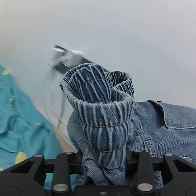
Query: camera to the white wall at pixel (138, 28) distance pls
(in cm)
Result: 34.1 cm
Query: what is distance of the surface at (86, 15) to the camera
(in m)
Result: 0.407 m
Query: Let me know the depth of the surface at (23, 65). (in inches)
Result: 24.0 in
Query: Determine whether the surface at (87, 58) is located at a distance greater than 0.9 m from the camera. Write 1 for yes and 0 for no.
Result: 0
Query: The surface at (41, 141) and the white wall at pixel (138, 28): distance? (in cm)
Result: 38.4 cm
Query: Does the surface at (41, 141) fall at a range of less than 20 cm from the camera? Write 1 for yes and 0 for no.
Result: 0
